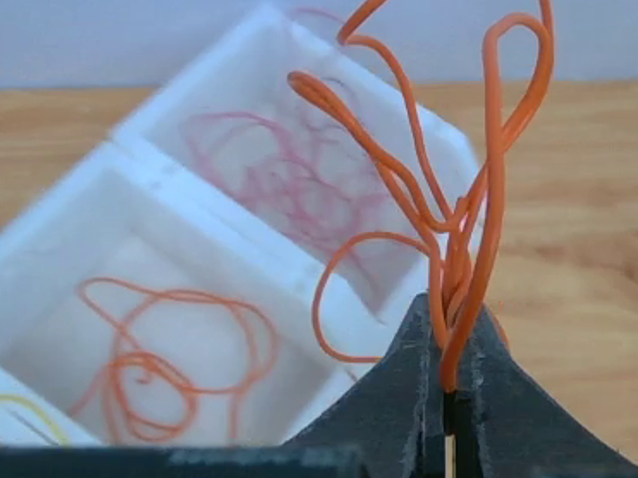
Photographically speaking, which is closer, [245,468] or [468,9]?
[245,468]

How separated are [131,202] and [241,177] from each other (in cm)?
7.5

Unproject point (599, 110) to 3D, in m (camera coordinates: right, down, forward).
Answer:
(0.203, -0.094, 0.514)

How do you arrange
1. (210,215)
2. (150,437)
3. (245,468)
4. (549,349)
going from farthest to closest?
(549,349) → (150,437) → (210,215) → (245,468)

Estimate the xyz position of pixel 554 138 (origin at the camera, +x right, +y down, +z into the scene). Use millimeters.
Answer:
(165, -71, 503)

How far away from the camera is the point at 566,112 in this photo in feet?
1.682

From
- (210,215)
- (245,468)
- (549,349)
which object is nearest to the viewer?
(245,468)

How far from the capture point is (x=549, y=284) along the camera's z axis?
457mm

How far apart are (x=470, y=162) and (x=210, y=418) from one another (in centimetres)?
19.8

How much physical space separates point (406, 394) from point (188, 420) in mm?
336

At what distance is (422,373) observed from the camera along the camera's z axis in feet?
0.329

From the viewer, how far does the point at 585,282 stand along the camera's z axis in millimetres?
459

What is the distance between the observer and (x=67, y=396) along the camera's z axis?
0.414 metres

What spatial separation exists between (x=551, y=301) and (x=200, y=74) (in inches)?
9.72

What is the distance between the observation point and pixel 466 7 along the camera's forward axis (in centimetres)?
44.7

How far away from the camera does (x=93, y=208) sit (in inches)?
15.82

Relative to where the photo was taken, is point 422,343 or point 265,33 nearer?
point 422,343

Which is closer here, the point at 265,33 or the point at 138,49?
the point at 265,33

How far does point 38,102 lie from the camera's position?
0.493 metres

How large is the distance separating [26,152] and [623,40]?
0.390 meters

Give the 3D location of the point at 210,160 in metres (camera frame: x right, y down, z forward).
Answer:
(-0.061, -0.046, 0.456)

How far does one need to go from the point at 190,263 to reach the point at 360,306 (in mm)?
108

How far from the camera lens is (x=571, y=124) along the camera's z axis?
0.508 metres
